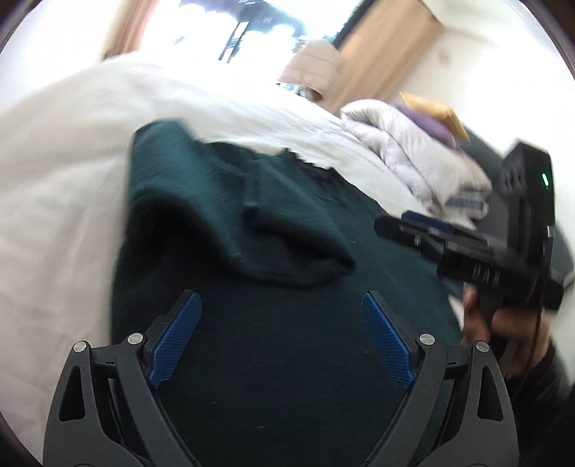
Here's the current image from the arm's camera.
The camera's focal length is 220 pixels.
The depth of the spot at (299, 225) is 18.9 cm.
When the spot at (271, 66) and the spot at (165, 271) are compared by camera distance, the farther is the spot at (271, 66).
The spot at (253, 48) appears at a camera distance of 250.2 cm.
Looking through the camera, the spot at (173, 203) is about 12.3 cm away.
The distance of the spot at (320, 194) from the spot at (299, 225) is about 14.1 cm.
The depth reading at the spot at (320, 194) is 31.6 cm.
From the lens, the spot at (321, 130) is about 72.5 cm away.
